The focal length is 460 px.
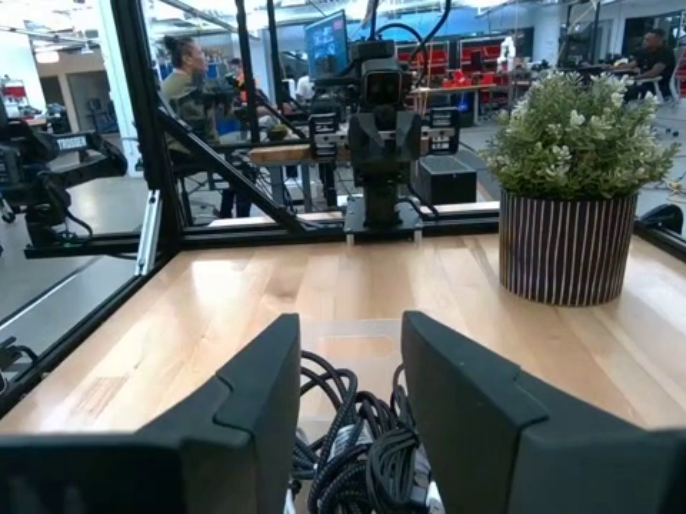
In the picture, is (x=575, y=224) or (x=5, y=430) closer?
(x=5, y=430)

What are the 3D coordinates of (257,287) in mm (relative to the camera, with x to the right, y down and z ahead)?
(-112, 40, 602)

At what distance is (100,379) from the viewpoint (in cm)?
41.9

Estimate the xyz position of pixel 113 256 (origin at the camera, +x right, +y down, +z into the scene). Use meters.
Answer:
(-0.398, -0.001, 0.778)

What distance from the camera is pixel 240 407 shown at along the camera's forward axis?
6.2cm

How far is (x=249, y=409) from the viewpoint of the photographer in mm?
62

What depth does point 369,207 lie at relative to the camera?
2.469 ft

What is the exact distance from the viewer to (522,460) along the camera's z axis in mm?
62

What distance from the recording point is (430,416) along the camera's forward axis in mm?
92

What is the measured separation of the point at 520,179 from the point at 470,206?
357 millimetres

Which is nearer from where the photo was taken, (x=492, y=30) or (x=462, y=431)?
(x=462, y=431)

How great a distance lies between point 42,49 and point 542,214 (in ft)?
17.040

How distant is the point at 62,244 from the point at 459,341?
86.6 centimetres

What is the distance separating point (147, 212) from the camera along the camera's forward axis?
28.41 inches

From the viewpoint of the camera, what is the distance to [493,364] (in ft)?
0.263

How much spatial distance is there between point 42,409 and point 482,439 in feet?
1.402

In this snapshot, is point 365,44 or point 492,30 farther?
point 492,30

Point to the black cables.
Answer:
(352, 420)
